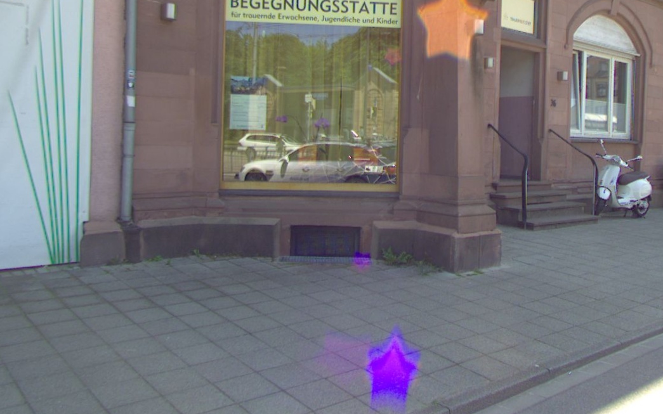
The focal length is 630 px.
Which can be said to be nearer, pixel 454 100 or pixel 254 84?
pixel 454 100

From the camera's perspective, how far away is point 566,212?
10423 millimetres

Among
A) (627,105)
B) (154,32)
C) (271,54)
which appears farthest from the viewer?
(627,105)

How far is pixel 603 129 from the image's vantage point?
12.9 m

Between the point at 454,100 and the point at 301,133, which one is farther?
the point at 301,133

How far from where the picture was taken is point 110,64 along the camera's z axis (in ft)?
21.1

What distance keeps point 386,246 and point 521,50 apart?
20.1ft

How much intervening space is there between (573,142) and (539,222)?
7.12 ft

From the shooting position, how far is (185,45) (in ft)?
22.7

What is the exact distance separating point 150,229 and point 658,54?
1197 cm

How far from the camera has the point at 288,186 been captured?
7458mm

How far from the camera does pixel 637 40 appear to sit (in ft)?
43.1

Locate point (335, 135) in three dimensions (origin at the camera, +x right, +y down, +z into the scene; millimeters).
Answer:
(45, -857, 7875)

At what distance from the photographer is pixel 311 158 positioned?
24.8ft

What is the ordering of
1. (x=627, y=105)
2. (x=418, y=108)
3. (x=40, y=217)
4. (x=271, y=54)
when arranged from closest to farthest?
(x=40, y=217) < (x=418, y=108) < (x=271, y=54) < (x=627, y=105)

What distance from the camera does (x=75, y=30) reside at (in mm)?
6220

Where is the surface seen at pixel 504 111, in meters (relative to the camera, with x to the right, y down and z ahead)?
(3.31, -1.76, 11.77)

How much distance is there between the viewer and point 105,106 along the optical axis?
6.49m

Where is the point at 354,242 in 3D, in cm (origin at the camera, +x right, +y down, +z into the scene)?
(27, 39, 735)

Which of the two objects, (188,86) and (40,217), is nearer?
(40,217)

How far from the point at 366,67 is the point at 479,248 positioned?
255 cm

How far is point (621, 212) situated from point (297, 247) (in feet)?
26.1

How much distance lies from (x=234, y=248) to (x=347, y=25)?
117 inches
